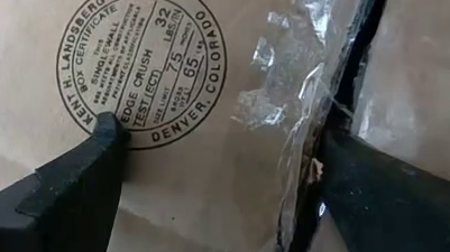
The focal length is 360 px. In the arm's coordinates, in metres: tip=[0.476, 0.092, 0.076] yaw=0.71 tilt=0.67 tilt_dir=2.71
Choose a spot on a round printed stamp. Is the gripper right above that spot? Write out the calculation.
Round printed stamp: at (141, 66)
Where the gripper would land: (221, 142)
Gap right in the image ≈ -0.023 m
Gap up in the image ≈ 0.024 m
Image right, in the arm's axes = (cos(yaw), sin(yaw)) = (cos(0.71), sin(0.71)) = (0.758, 0.652)
Image up, in the arm's axes = (-sin(yaw), cos(yaw)) = (-0.652, 0.758)
Move = gap right × image right + gap up × image up = -0.023 × (0.758, 0.652) + 0.024 × (-0.652, 0.758) = (-0.033, 0.003) m
New position = tip + move = (0.476, 0.092) + (-0.033, 0.003) = (0.443, 0.095) m
Length of the move = √((-0.033)² + 0.003²) = 0.033 m
Lined up (within 0.02 m)? 0.033 ≥ 0.02, so no
